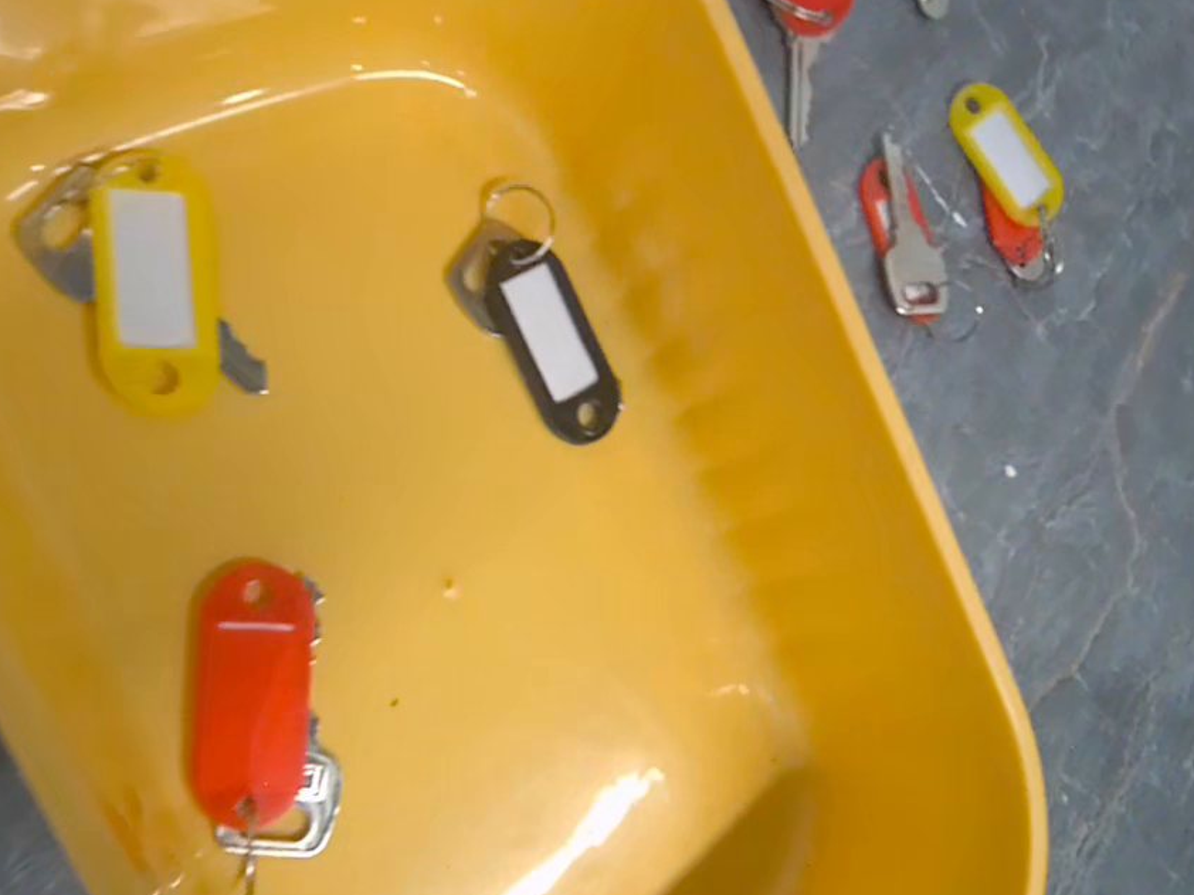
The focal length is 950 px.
In the camera's view, which way would the black-tagged key at x=535, y=309 need to slide to line up with the yellow-tagged key at x=1007, y=155: left or right?
right

If the photo is rotated 180 degrees, on which side of the black-tagged key at x=535, y=309 does the yellow-tagged key at x=1007, y=155 appear, right or left?
left

To drag a selection box from the center of the yellow-tagged key at x=1007, y=155 to the center of the black-tagged key at x=535, y=309 in top-origin pixel coordinates, would the y displacement be negative or positive?
positive

